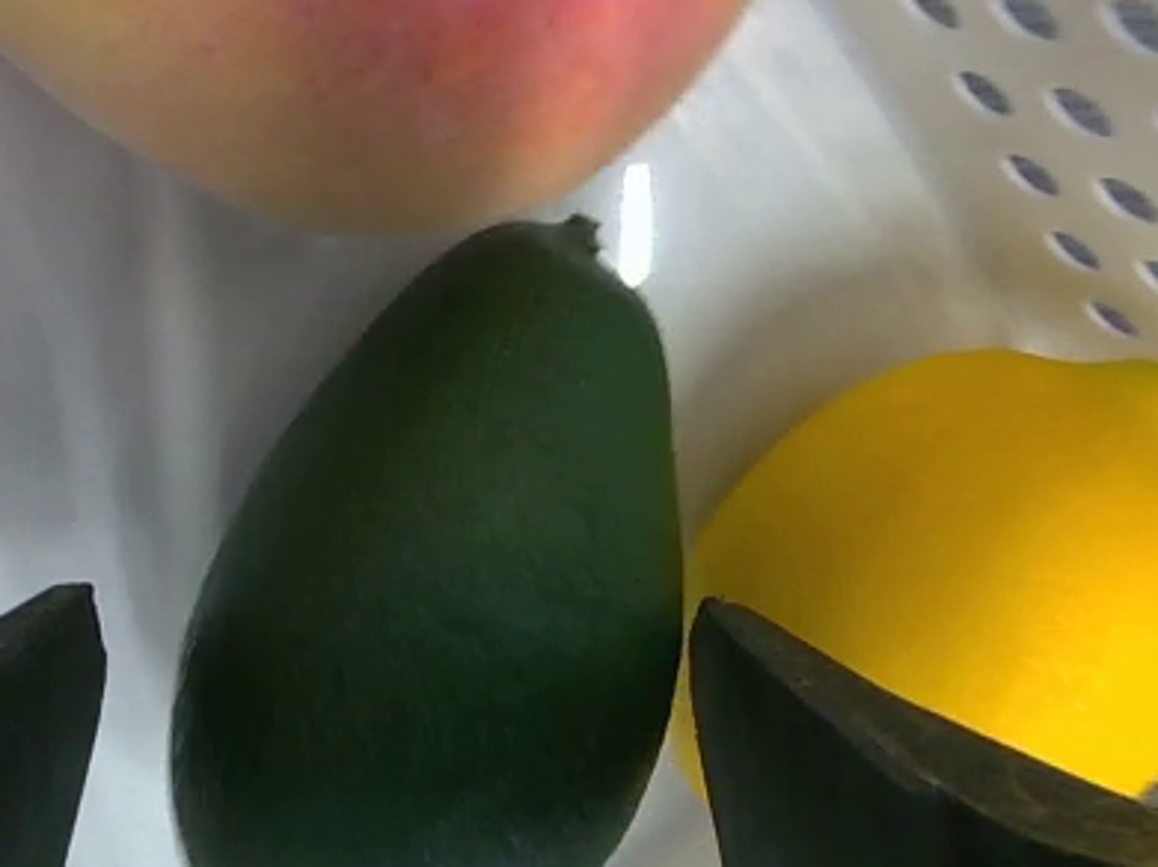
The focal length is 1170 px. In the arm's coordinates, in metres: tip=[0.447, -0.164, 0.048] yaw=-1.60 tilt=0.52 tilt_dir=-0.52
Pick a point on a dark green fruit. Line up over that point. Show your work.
Dark green fruit: pixel (432, 639)
Going straight down, the gripper lands at: (393, 611)
Gap right in the picture ≈ -0.003 m
Gap up in the picture ≈ 0.013 m (measured in the arm's xy plane; from this camera angle, the point appears below the landing spot)
Picture right, in the arm's axes = (cos(yaw), sin(yaw)) = (cos(-1.60), sin(-1.60)) = (-0.029, -1.000)
Picture up, in the arm's axes = (-sin(yaw), cos(yaw)) = (1.000, -0.029)
Move = gap right × picture right + gap up × picture up = -0.003 × (-0.029, -1.000) + 0.013 × (1.000, -0.029) = (0.013, 0.003) m
Target = tip + move = (0.447, -0.164) + (0.013, 0.003) = (0.460, -0.161) m
Distance to move = √(0.013² + 0.003²) = 0.013 m
Already lined up (within 0.02 m)? 0.013 < 0.02, so yes
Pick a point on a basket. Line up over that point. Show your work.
Basket: pixel (1034, 102)
Going straight down, the gripper lands at: (393, 611)
Gap right in the picture ≈ 0.073 m
Gap up in the picture ≈ 0.063 m
Picture right, in the arm's axes = (cos(yaw), sin(yaw)) = (cos(-1.60), sin(-1.60)) = (-0.029, -1.000)
Picture up, in the arm's axes = (-sin(yaw), cos(yaw)) = (1.000, -0.029)
Move = gap right × picture right + gap up × picture up = 0.073 × (-0.029, -1.000) + 0.063 × (1.000, -0.029) = (0.061, -0.075) m
Target = tip + move = (0.447, -0.164) + (0.061, -0.075) = (0.508, -0.239) m
Distance to move = √(0.061² + (-0.075)²) = 0.097 m
Already lined up (within 0.02 m)? 0.097 ≥ 0.02, so no
